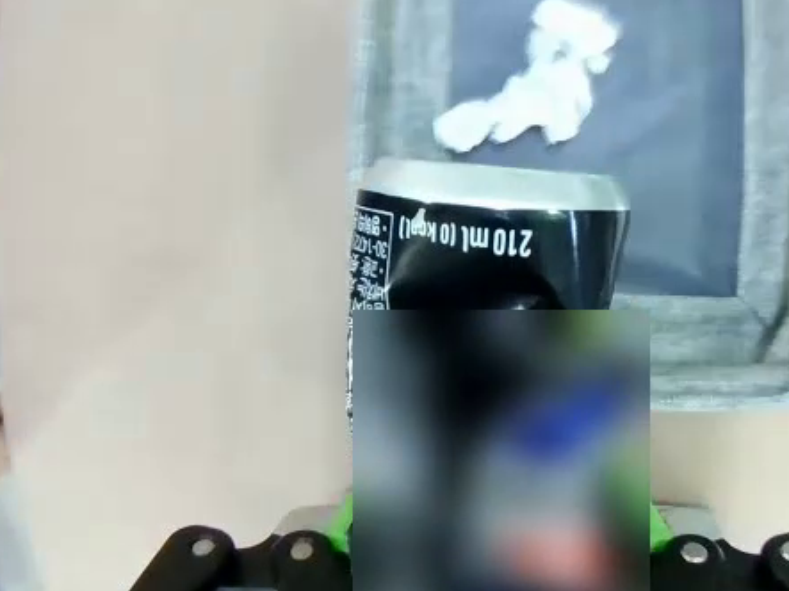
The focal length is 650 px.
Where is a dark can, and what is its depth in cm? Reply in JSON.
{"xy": [449, 234], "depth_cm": 10.2}
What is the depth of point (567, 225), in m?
0.101
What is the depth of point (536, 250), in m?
0.102
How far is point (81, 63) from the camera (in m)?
0.319
